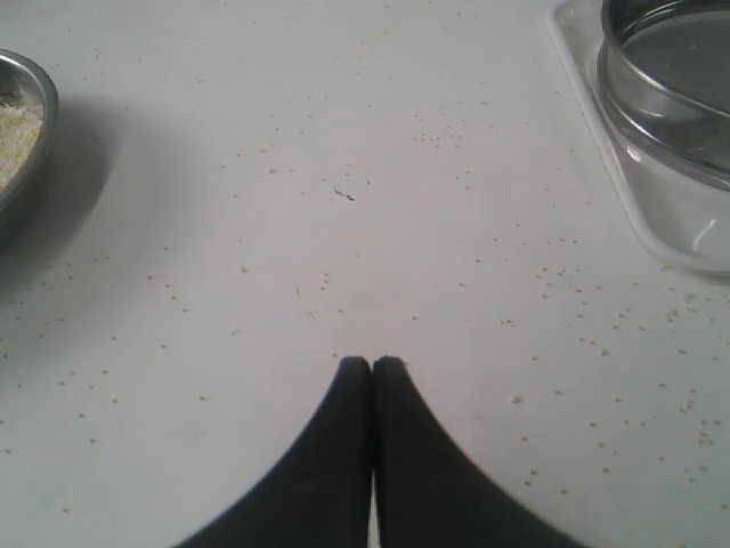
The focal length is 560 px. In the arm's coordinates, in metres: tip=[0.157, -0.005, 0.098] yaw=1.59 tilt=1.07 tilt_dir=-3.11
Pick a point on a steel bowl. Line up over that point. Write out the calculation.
Steel bowl: pixel (26, 85)
Where the gripper would land: (374, 541)
Gap right in the image ~ -0.219 m
Gap up in the image ~ 0.264 m
Image right, in the arm's axes = (cos(yaw), sin(yaw)) = (cos(1.59), sin(1.59)) = (-0.019, 1.000)
Image up, in the arm's axes = (-sin(yaw), cos(yaw)) = (-1.000, -0.019)
Move = gap right * image right + gap up * image up = -0.219 * (-0.019, 1.000) + 0.264 * (-1.000, -0.019) = (-0.260, -0.224) m
Target = tip + move = (0.157, -0.005) + (-0.260, -0.224) = (-0.103, -0.229) m
Length of the move = sqrt((-0.260)**2 + (-0.224)**2) = 0.343 m
Lined up already (within 0.02 m)? 0.343 >= 0.02, so no
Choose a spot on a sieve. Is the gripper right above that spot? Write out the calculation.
Sieve: pixel (690, 54)
Where the gripper would land: (374, 541)
Gap right in the image ~ 0.216 m
Gap up in the image ~ 0.292 m
Image right, in the arm's axes = (cos(yaw), sin(yaw)) = (cos(1.59), sin(1.59)) = (-0.019, 1.000)
Image up, in the arm's axes = (-sin(yaw), cos(yaw)) = (-1.000, -0.019)
Move = gap right * image right + gap up * image up = 0.216 * (-0.019, 1.000) + 0.292 * (-1.000, -0.019) = (-0.296, 0.210) m
Target = tip + move = (0.157, -0.005) + (-0.296, 0.210) = (-0.139, 0.205) m
Length of the move = sqrt((-0.296)**2 + 0.210**2) = 0.363 m
Lined up (within 0.02 m)? 0.363 >= 0.02, so no
